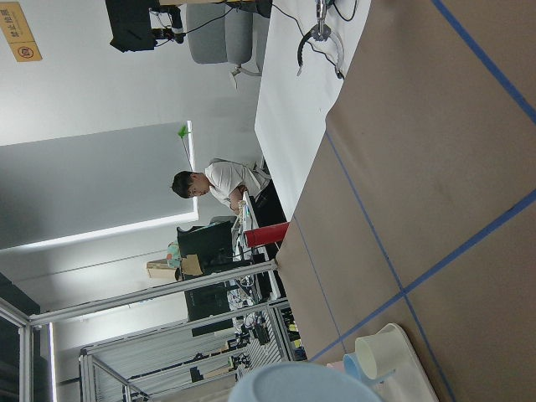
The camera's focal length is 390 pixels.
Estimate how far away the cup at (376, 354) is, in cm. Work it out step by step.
True span ≈ 9.4 cm
Opposite edges: (358, 360), (405, 347)
Span in pixels = √((405 − 358)² + (360 − 347)²) = 49 px
Distance from the camera = focal length × true span / span in pixels = 390 × 9.4 / 49 = 74.8 cm
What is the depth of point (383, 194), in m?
0.715
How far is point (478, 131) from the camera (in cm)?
48.1
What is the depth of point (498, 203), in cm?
47.3
